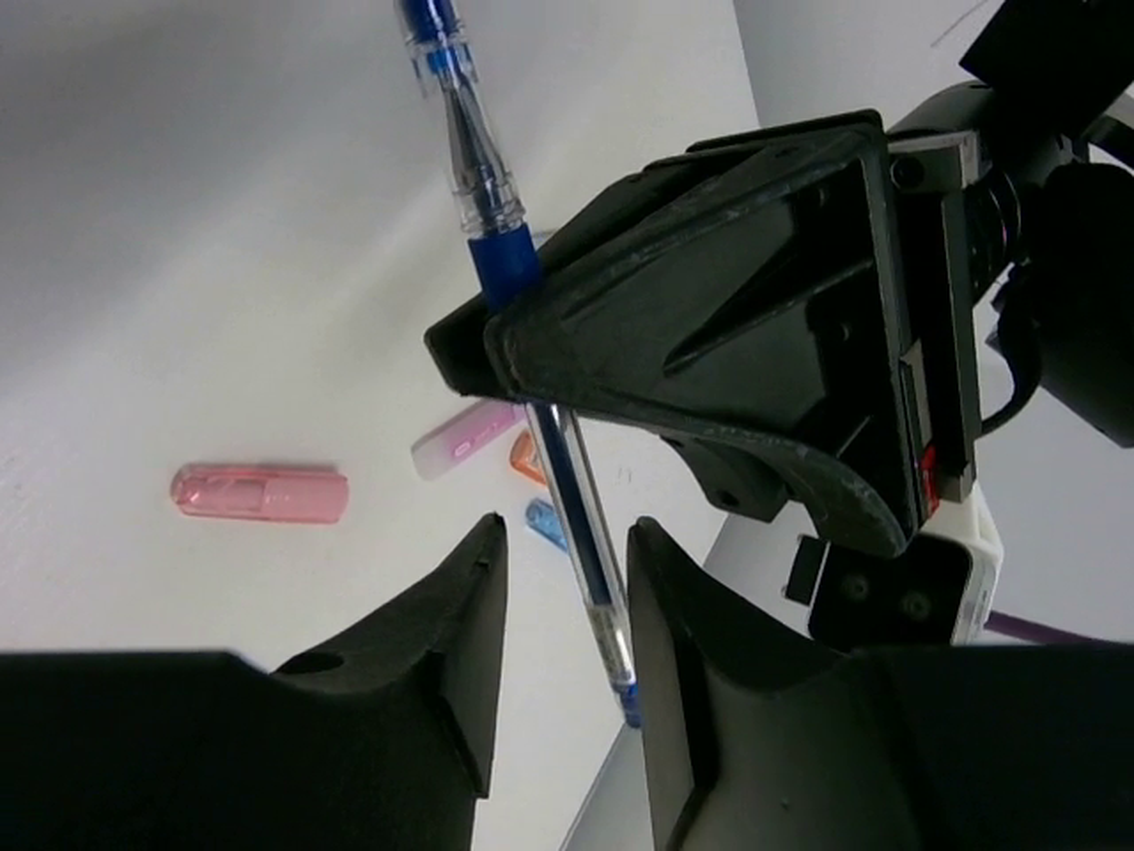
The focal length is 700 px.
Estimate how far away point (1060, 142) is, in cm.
19.9
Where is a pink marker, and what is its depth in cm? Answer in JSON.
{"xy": [259, 493], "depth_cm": 33.0}
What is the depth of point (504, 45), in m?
0.403
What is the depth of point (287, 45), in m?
0.306
